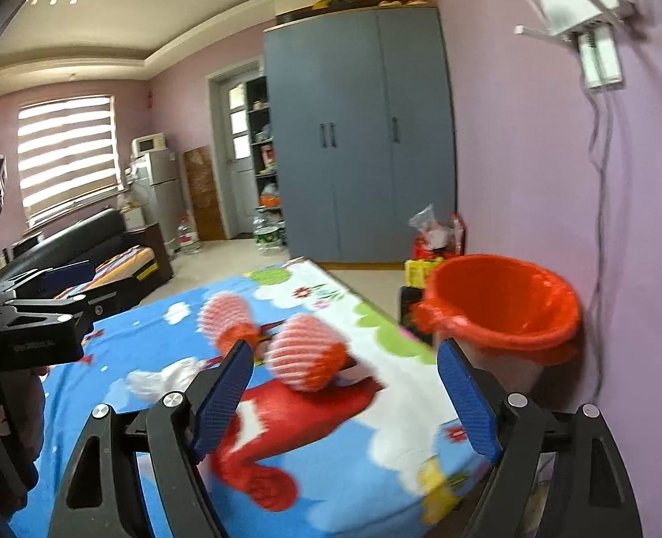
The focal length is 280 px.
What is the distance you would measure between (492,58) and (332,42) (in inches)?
49.54

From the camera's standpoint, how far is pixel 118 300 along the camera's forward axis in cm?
12.5

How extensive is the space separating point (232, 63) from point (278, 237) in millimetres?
2162

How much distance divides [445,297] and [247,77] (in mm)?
3407

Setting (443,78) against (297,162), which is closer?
(443,78)

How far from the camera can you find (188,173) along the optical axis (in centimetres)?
309.9

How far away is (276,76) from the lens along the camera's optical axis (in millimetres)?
1558

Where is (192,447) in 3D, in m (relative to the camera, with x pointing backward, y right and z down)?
(-0.060, -0.041, 0.051)

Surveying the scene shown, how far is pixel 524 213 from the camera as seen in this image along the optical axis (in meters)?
0.557

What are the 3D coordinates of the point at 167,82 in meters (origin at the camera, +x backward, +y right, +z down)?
(-2.639, -2.250, -2.500)

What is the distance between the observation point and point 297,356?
278mm

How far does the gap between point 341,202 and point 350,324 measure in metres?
1.528

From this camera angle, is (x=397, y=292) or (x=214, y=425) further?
(x=397, y=292)

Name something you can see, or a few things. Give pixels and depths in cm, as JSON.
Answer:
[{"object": "orange liner", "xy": [502, 303], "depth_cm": 47.7}, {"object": "crumpled white tissue", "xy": [163, 380], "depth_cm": 24.6}]

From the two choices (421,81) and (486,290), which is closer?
(486,290)

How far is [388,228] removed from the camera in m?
1.836

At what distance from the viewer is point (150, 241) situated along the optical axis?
6.749ft

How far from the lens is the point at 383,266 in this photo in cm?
199.8
